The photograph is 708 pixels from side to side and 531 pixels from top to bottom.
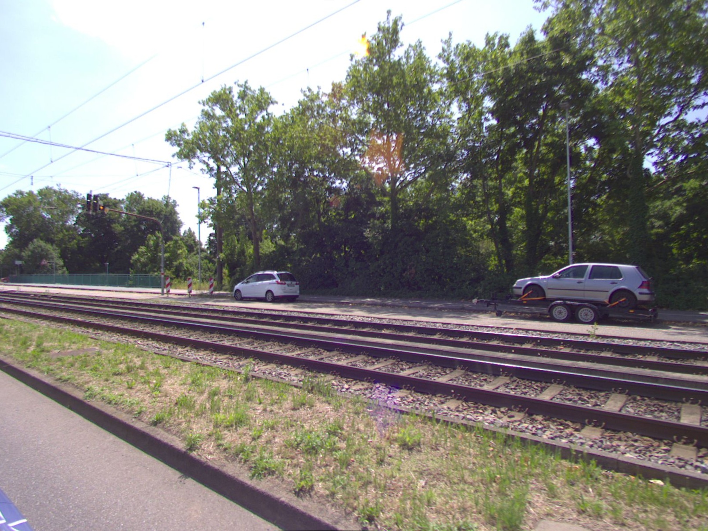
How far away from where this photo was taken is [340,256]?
2899 cm

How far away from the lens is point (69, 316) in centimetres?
1497

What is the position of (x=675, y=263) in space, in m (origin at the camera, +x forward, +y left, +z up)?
(19.81, -13.85, 0.10)

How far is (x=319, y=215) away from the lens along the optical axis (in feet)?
102

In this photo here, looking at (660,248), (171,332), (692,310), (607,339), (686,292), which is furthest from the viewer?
(660,248)

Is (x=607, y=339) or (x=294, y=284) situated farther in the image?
(x=294, y=284)

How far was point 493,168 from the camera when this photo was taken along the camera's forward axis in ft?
82.6

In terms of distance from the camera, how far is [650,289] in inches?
522

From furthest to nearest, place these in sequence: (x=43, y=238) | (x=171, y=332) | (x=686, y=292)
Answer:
(x=43, y=238) → (x=686, y=292) → (x=171, y=332)

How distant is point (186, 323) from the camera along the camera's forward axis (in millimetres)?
11304

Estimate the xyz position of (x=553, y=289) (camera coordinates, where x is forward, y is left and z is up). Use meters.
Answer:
(14.73, -6.47, -0.76)

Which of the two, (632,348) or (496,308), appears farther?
(496,308)

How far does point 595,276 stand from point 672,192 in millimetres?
10051

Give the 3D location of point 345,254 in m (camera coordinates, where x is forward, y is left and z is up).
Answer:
(30.71, 0.62, 0.78)

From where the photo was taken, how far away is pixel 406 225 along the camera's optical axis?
82.5 feet

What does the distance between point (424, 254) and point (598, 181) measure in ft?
32.4

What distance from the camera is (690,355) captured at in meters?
7.59

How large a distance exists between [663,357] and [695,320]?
8.56 meters

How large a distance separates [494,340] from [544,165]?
65.9ft

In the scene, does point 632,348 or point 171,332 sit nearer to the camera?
point 632,348

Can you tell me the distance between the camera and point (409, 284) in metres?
25.3

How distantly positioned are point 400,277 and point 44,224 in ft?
259

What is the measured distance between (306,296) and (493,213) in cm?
1205
